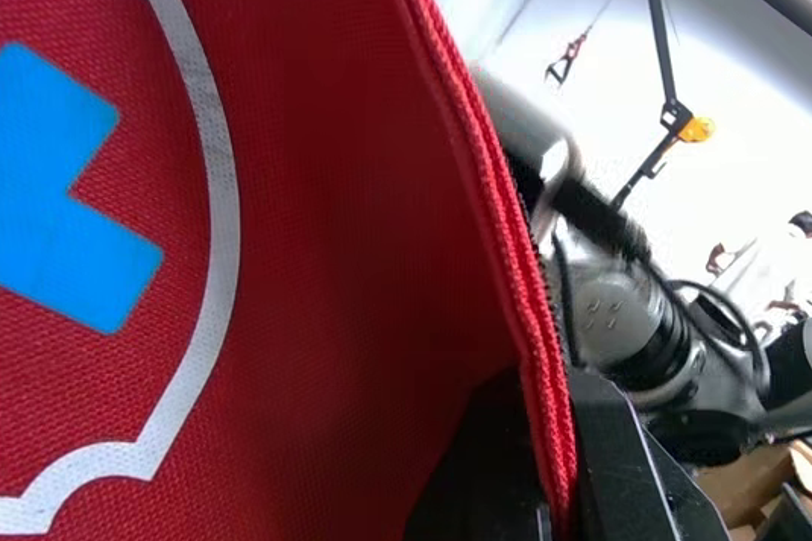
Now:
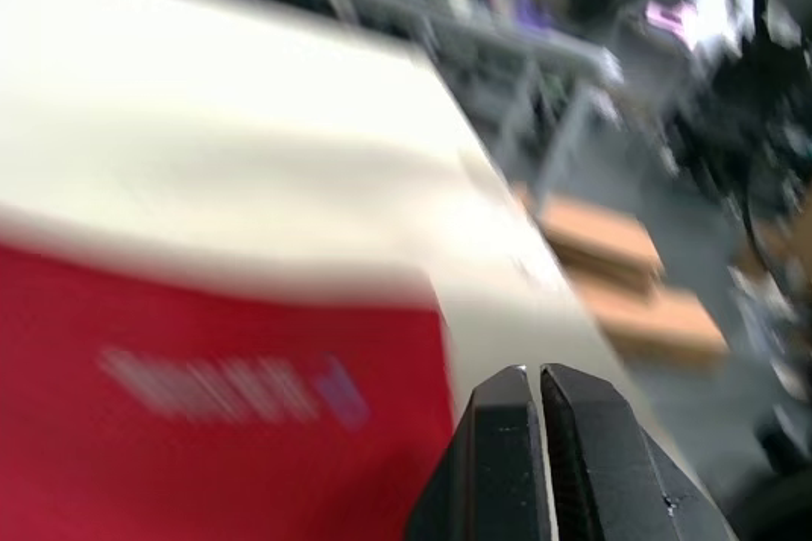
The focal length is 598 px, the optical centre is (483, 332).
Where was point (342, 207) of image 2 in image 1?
hidden
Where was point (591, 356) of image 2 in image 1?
hidden
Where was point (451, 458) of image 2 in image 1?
on the gripper
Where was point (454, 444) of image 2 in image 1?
on the gripper
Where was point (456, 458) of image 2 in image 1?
on the gripper
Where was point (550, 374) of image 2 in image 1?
on the gripper
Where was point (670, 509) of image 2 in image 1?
on the gripper
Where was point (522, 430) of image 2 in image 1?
on the gripper
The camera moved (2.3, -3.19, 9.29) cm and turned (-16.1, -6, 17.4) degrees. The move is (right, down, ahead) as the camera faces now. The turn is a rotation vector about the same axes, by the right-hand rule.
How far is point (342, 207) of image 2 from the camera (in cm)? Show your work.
In image 1: hidden, so can't triangulate
Depth ≈ 29.7 cm
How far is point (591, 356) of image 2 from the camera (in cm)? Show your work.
In image 1: hidden, so can't triangulate
Depth ≈ 26.9 cm
